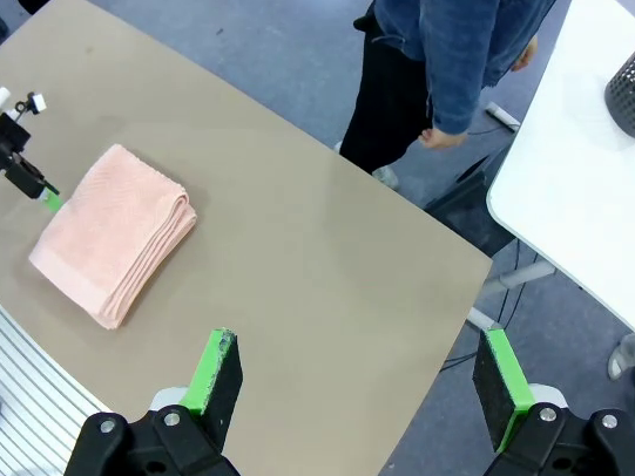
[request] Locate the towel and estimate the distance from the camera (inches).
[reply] (110, 235), 24.6 inches
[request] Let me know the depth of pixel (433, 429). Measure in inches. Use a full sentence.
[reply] Pixel (433, 429) sits 60.0 inches from the camera.
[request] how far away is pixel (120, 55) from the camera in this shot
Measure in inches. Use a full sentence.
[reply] From the viewpoint of this photo, pixel (120, 55) is 30.6 inches away.
